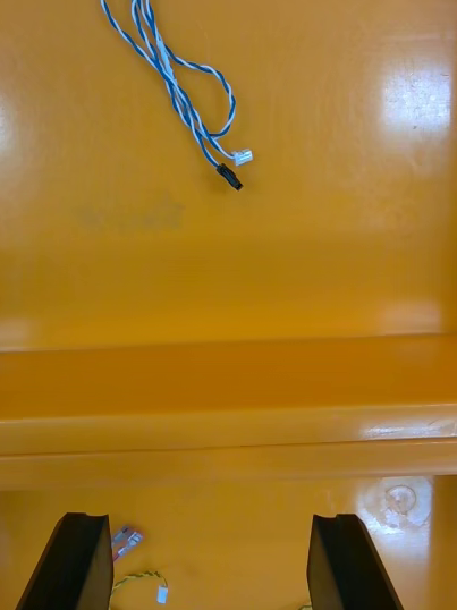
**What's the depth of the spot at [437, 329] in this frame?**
227 millimetres

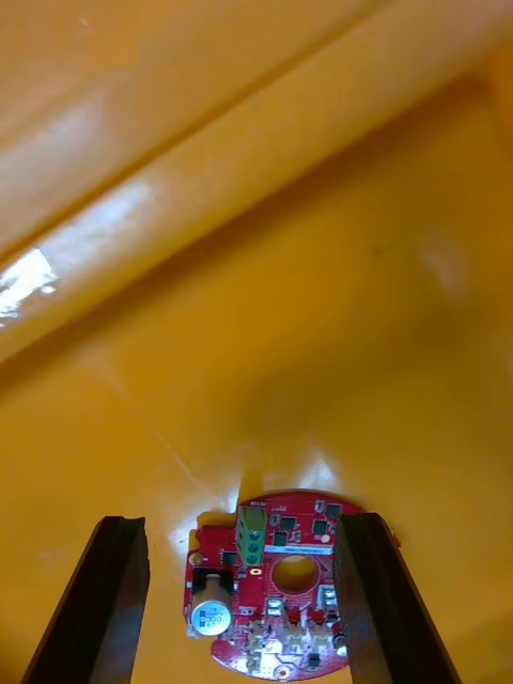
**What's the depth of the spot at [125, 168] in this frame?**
130 millimetres

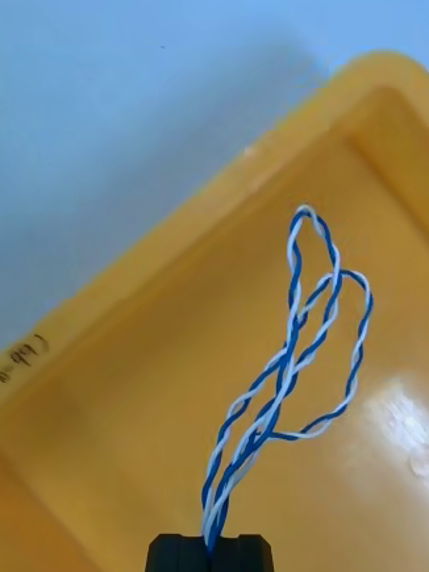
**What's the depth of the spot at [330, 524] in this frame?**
299 millimetres

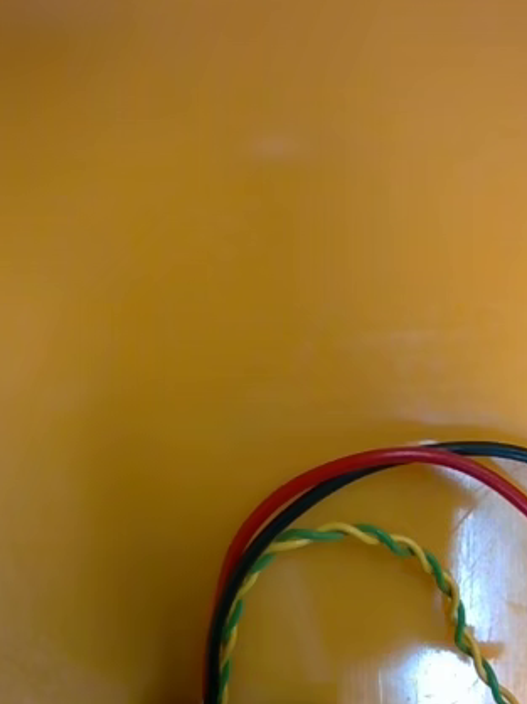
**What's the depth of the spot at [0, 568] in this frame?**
89 millimetres

